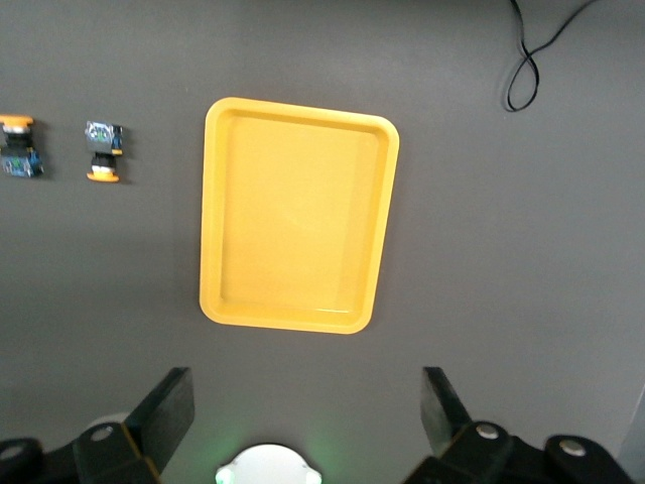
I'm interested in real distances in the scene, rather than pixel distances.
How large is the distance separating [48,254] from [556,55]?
31.62 inches

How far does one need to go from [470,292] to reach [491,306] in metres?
0.05

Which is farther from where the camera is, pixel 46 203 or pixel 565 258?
pixel 565 258

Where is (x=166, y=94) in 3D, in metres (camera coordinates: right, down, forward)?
(-0.219, -0.207, 0.536)

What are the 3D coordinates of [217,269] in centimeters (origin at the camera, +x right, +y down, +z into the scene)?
(-16.4, 4.0, 59.4)

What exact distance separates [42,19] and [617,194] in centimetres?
86.0

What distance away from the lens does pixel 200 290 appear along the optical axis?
1.948 feet

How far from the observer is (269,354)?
65.8cm

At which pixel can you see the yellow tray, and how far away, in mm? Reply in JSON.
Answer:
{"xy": [297, 212], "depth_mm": 589}

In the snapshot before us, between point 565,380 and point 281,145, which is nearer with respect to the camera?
point 281,145

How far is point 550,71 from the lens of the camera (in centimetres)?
55.1

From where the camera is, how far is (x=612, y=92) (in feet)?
1.85

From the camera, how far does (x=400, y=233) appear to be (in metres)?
0.61

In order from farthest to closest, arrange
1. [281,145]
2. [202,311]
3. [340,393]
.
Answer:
[340,393] > [202,311] > [281,145]

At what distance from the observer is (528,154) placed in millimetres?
583

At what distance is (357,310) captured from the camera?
2.049 ft

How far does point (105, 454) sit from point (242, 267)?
51.9cm

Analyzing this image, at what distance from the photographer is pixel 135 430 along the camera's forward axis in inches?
4.44
